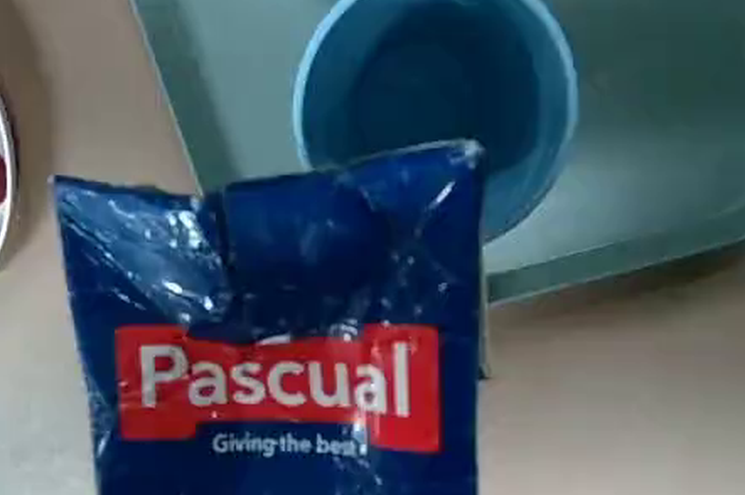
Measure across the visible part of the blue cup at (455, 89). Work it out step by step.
Physical size ~ 7.6 cm
Opposite edges: (317, 29), (570, 139)
Size in pixels = sqrt((570 - 317)**2 + (139 - 29)**2) = 276 px
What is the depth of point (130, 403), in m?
0.104
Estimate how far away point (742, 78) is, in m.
0.267
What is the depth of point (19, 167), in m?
0.304
